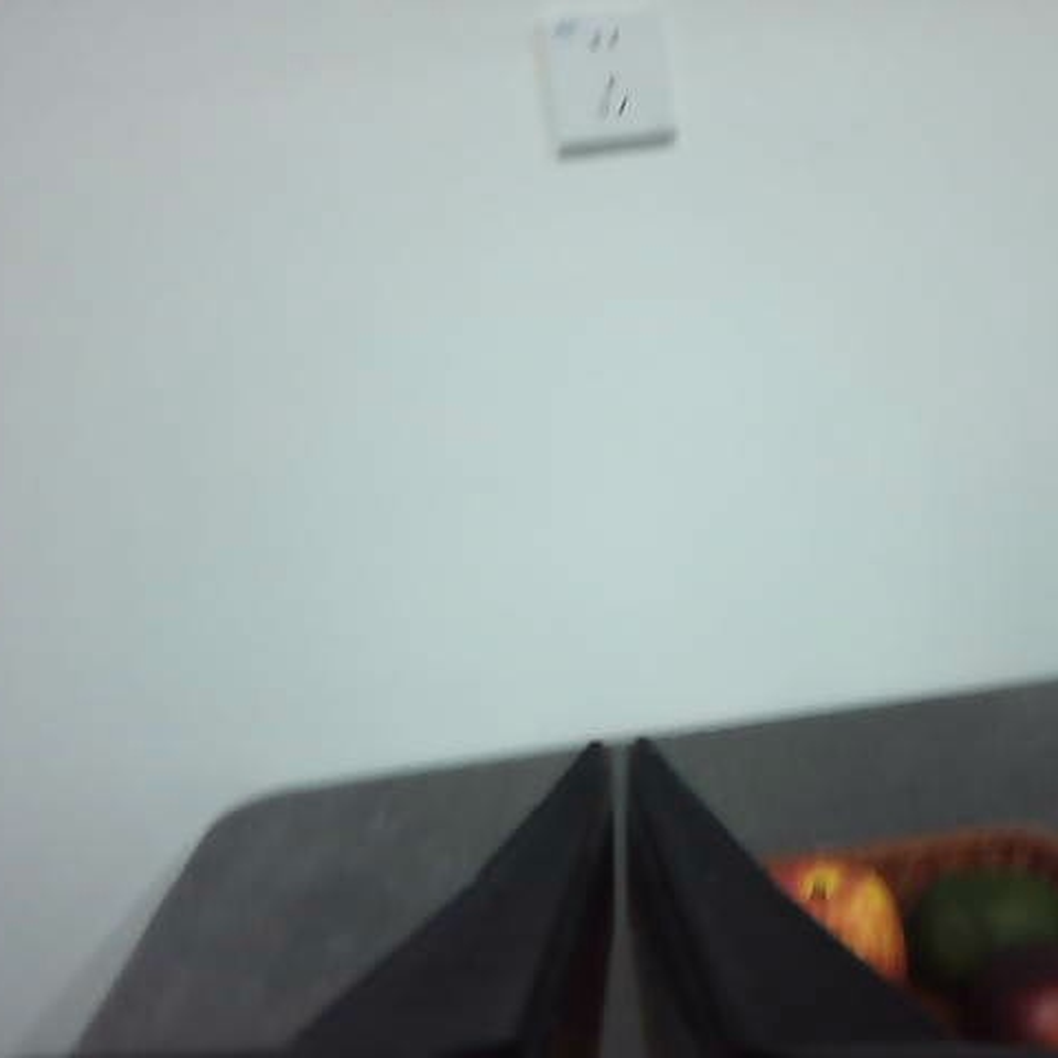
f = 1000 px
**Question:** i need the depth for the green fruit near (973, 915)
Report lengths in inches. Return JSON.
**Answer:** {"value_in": 18.4}

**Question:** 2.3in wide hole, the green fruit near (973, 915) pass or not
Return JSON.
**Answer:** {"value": true}

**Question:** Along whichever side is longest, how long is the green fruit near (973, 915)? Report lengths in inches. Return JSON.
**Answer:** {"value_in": 2.9}

